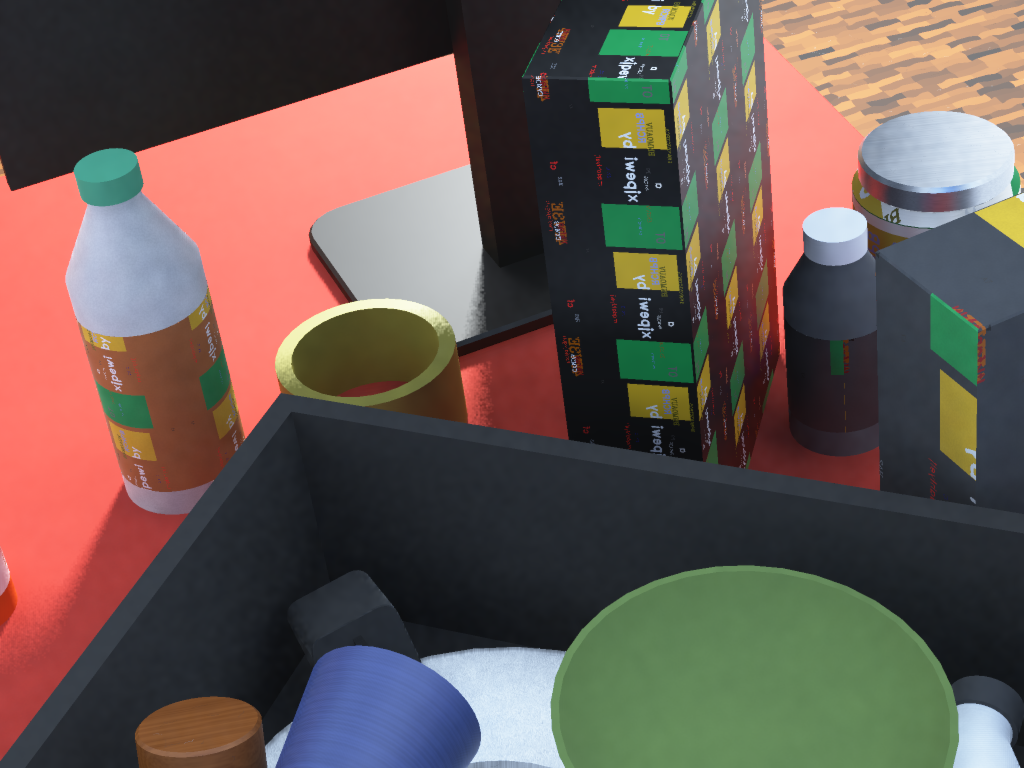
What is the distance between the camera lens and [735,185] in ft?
3.220

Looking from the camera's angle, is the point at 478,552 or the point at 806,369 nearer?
the point at 478,552

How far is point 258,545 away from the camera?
0.935 m

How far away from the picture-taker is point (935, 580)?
86.0 cm

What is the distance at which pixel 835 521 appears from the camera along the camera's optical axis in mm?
862

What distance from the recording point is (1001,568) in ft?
2.767

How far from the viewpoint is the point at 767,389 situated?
1105 millimetres

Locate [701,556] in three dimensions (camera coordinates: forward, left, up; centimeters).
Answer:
(90.3, -7.9, -7.2)

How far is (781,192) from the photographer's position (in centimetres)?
126.1

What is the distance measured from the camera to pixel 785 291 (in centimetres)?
103.5

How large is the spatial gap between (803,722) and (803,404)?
277 millimetres

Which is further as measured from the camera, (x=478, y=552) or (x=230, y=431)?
(x=230, y=431)

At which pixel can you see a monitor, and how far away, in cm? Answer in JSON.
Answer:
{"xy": [285, 57], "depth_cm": 112.1}

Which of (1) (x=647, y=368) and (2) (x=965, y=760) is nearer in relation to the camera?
(2) (x=965, y=760)

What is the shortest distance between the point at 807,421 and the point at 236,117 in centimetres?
33.5

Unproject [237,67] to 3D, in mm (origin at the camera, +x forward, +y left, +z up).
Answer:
(1113, 141, 163)

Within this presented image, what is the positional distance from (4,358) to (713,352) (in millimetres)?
457

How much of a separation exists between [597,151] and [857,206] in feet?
0.894
